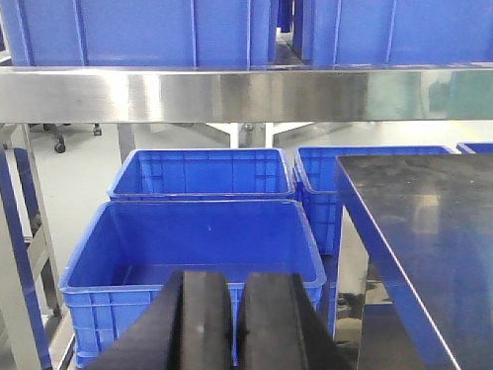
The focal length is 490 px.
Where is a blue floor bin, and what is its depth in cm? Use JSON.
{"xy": [135, 241], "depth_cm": 103.4}
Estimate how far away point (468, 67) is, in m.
0.541
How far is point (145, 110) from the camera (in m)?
0.553
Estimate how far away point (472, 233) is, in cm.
41.9
